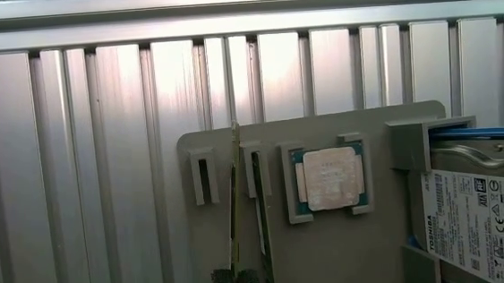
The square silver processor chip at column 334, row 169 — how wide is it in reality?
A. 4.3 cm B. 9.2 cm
A. 4.3 cm
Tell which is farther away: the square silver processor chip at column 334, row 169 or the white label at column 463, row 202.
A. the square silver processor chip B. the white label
A. the square silver processor chip
